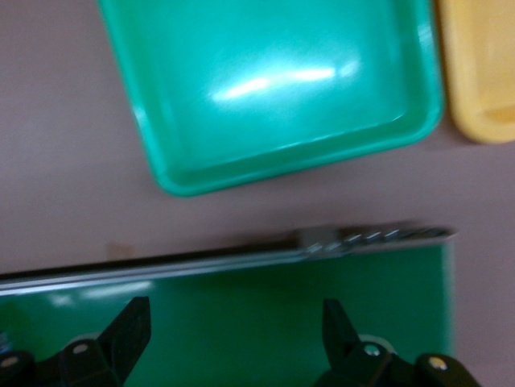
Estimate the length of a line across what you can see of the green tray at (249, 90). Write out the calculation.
True size ≈ 26.1 cm
Edges: (129, 97), (441, 97)
Apparent size = 441 - 129 = 312 px
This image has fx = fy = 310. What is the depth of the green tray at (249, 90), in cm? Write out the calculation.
Distance = focal length · true size / apparent size = 310 · 26.1 / 312 = 25.9 cm
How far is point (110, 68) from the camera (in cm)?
28.8
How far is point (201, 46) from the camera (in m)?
0.277
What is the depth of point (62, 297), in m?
0.264
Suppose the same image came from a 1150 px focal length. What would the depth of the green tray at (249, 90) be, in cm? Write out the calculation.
Distance = focal length · true size / apparent size = 1150 · 26.1 / 312 = 96.2 cm
